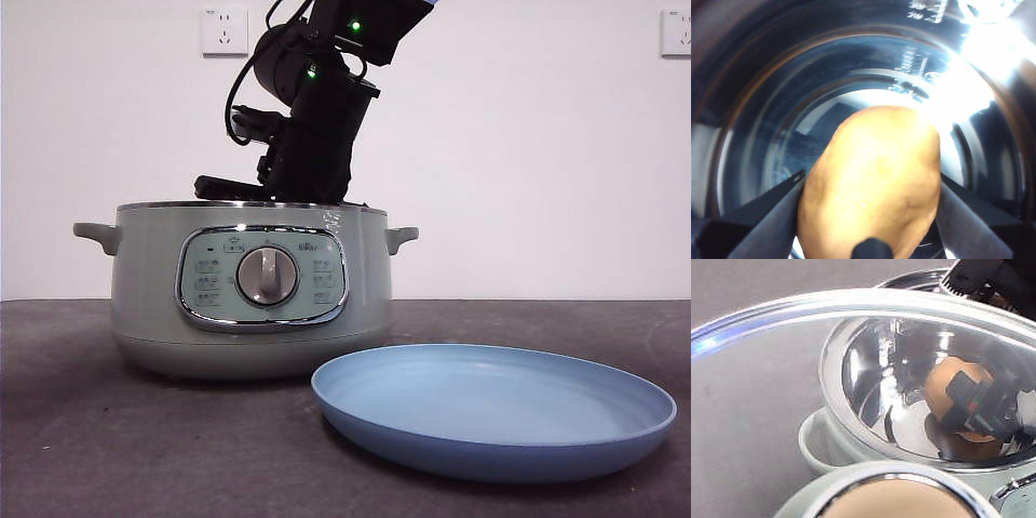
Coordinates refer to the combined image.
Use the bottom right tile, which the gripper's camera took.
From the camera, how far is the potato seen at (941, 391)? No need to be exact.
Approximately 386 mm
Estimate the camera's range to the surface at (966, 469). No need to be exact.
Approximately 389 mm
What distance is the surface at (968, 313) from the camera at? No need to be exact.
Approximately 188 mm
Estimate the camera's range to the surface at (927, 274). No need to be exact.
Approximately 541 mm
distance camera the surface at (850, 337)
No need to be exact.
Approximately 408 mm
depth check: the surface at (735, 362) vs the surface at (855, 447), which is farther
The surface at (735, 362)
